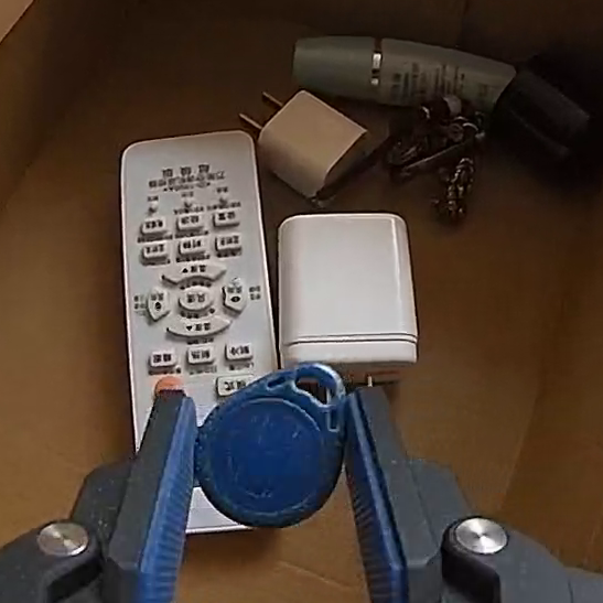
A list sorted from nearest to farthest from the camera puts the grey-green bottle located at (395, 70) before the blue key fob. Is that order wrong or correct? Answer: wrong
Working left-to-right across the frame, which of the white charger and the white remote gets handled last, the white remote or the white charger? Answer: the white charger
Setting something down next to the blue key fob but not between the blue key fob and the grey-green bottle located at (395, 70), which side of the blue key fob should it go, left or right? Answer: left
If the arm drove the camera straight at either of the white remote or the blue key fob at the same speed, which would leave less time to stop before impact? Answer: the blue key fob
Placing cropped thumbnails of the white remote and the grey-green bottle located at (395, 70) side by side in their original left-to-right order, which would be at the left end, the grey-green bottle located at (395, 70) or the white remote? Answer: the white remote
